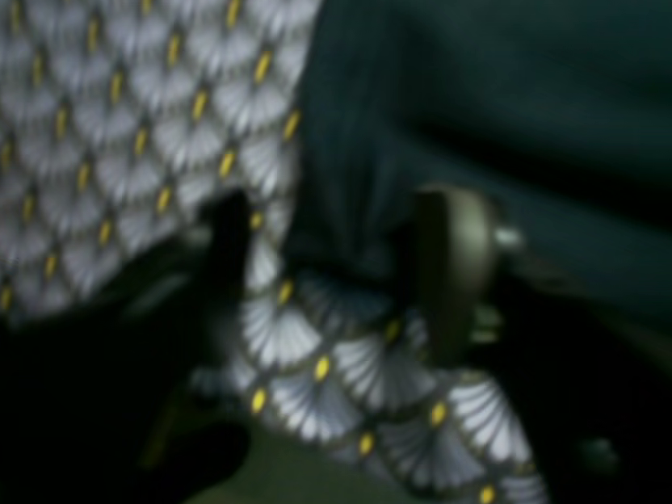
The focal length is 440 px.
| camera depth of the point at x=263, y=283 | 6 in |
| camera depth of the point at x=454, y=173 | 5 in |
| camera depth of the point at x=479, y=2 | 6 in |
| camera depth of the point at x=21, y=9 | 7 in |
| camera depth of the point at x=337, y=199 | 6 in |
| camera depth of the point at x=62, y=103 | 7 in |
